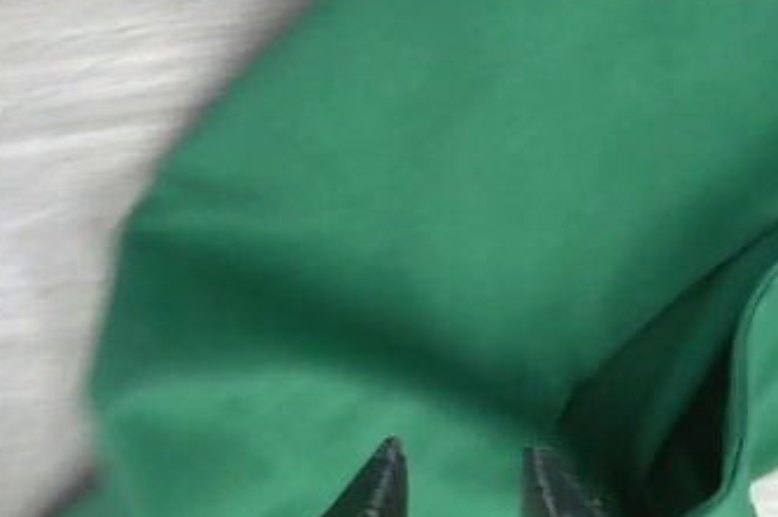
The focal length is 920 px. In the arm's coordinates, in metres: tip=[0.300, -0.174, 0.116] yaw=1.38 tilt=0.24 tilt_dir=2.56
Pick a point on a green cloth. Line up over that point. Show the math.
Green cloth: pixel (727, 101)
Where the gripper would land: (434, 179)
Gap right in the image: about 0.071 m
Gap up in the image: about 0.020 m
Image right, in the arm's axes = (cos(yaw), sin(yaw)) = (cos(1.38), sin(1.38)) = (0.190, 0.982)
Image up, in the arm's axes = (-sin(yaw), cos(yaw)) = (-0.982, 0.190)
Move = gap right * image right + gap up * image up = 0.071 * (0.190, 0.982) + 0.020 * (-0.982, 0.190) = (-0.006, 0.074) m
Goal = tip + move = (0.300, -0.174) + (-0.006, 0.074) = (0.294, -0.100) m
Length of the move = sqrt((-0.006)^2 + 0.074^2) = 0.074 m
Lined up before moving (within 0.02 m)? 0.074 >= 0.02, so no
